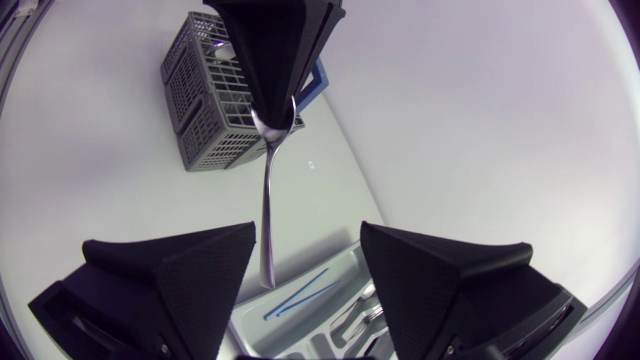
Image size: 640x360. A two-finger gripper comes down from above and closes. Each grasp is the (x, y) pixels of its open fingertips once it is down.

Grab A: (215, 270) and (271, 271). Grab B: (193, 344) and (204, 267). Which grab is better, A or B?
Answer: A

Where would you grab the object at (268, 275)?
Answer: [[236, 292], [257, 258]]

